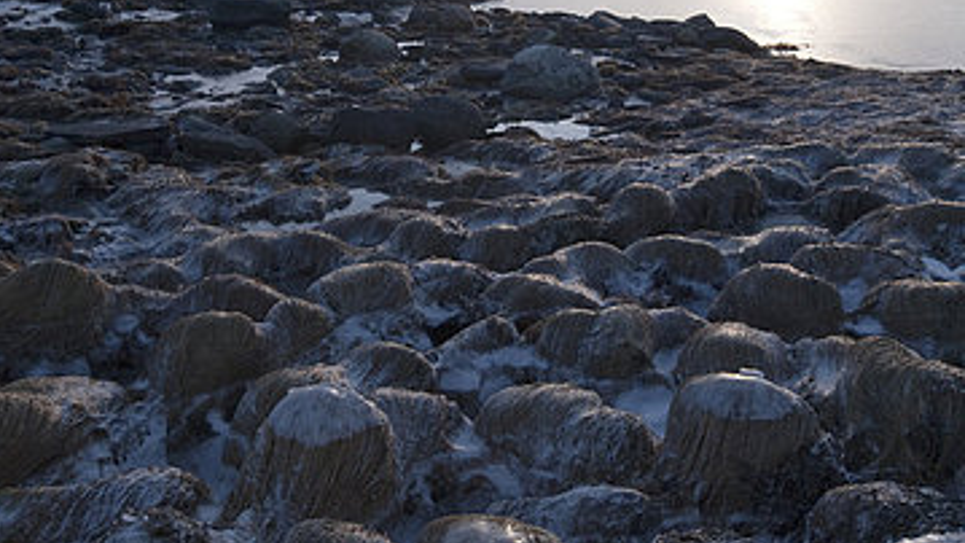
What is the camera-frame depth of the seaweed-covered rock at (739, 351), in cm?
416.0
